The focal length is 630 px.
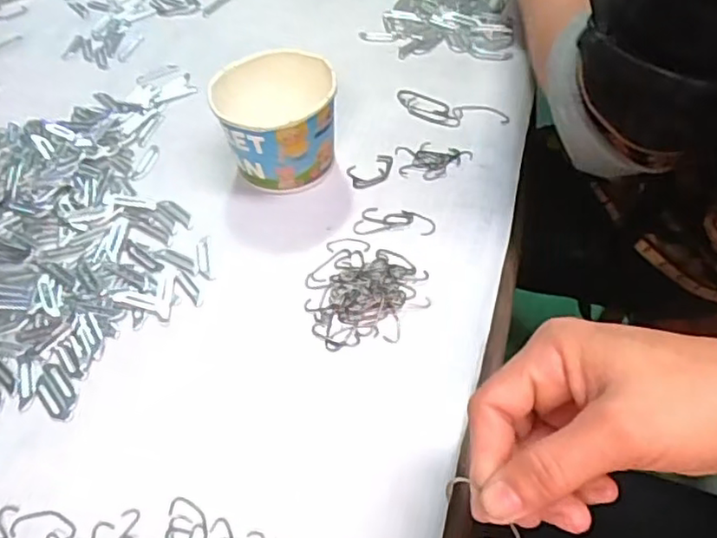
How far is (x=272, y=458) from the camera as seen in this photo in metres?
0.364

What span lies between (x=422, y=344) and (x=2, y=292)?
0.972ft

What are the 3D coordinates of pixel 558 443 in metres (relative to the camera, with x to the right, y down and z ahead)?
(0.068, 0.059, 0.215)

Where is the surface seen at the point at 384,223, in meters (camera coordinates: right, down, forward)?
(0.019, -0.034, 0.470)

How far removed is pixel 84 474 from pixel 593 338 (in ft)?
0.966

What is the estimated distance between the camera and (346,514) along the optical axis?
0.342 metres

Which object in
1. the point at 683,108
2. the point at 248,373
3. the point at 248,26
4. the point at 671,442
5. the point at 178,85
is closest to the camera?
the point at 671,442

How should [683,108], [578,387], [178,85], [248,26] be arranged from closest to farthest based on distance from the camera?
[578,387] → [683,108] → [178,85] → [248,26]

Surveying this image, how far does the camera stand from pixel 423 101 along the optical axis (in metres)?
0.553

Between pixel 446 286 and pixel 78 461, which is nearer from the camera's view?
pixel 78 461

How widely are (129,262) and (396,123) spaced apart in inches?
9.70

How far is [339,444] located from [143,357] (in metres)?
0.144

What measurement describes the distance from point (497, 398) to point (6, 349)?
336mm

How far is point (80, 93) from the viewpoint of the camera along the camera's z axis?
1.941ft

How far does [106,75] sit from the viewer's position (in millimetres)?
609

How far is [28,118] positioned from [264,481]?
0.413 m

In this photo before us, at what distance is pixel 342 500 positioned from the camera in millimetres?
346

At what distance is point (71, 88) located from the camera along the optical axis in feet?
1.966

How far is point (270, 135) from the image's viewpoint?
444mm

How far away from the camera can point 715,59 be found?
33.1 centimetres

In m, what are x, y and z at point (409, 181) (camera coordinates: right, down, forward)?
(0.040, -0.068, 0.496)

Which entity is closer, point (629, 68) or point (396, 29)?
point (629, 68)

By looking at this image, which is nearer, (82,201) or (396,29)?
(82,201)
